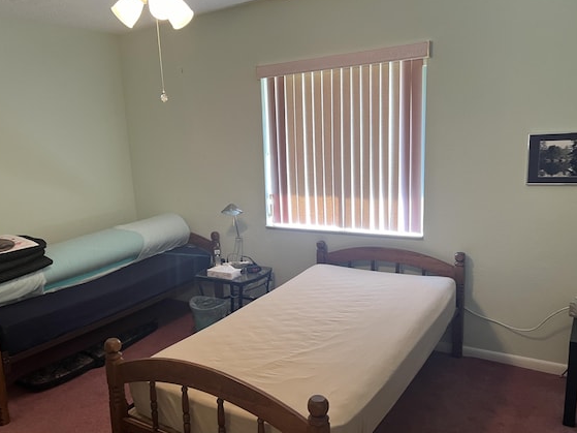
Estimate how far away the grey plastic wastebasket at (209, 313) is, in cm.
382.4
